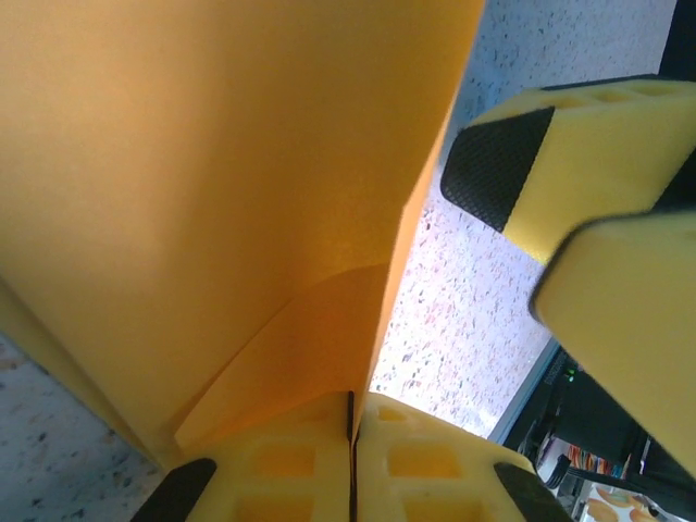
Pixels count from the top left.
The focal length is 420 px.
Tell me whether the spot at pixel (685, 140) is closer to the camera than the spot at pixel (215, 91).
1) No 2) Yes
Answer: 1) No
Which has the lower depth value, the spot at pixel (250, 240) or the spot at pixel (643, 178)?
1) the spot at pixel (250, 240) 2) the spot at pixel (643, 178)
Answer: 1) the spot at pixel (250, 240)
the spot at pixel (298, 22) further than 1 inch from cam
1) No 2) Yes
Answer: 2) Yes
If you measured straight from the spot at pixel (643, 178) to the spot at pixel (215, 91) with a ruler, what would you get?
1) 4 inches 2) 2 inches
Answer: 1) 4 inches
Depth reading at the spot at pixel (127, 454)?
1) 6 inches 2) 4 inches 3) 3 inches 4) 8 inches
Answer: 3) 3 inches
